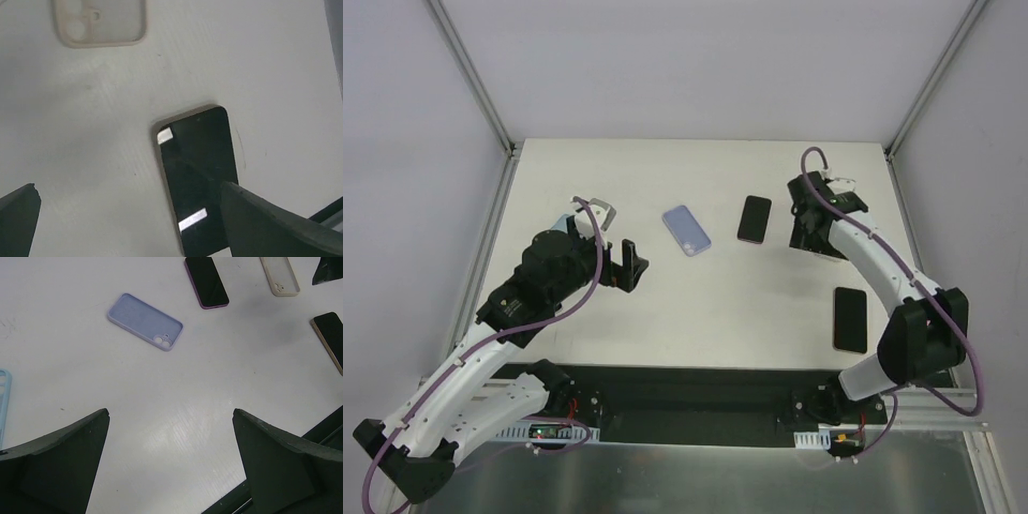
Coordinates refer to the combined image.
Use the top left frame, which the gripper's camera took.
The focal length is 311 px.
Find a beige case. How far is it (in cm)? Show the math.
Pixel: (97, 2)
Edge pixels: (52, 2), (145, 2)
Span in the image = 145 − 52 = 93 px
Actual span ≈ 7.7 cm
Depth = focal length × actual span ÷ span in the image = 311 × 7.7 ÷ 93 = 25.7 cm
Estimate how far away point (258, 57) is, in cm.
30.4
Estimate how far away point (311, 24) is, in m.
0.313
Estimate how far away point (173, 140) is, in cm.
29.1
